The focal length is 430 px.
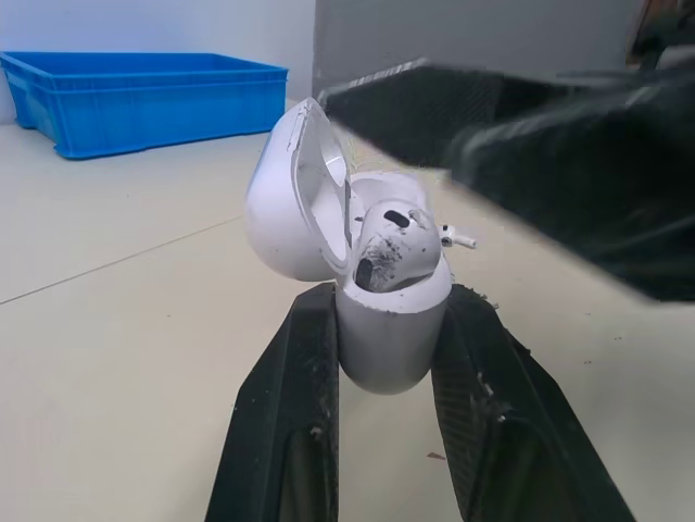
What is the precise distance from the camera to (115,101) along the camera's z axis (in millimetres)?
423

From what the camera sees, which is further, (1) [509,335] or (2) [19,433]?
(2) [19,433]

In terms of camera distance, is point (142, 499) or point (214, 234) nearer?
point (142, 499)

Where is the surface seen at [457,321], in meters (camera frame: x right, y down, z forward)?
(0.018, 0.010, 0.070)

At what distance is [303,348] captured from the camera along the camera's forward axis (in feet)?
0.214

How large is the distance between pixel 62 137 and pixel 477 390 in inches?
18.77

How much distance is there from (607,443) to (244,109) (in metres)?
0.512

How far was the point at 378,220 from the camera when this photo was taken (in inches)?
2.78

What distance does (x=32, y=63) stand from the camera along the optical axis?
0.504m

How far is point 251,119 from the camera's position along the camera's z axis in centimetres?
55.4

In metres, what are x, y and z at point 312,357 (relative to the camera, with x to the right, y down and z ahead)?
(-0.005, 0.014, 0.064)

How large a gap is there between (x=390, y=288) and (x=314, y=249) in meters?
0.014

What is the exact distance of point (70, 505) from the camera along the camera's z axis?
13.7 cm

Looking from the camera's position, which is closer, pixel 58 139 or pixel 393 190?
pixel 393 190

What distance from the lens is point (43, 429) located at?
160 millimetres

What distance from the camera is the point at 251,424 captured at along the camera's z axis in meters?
0.061
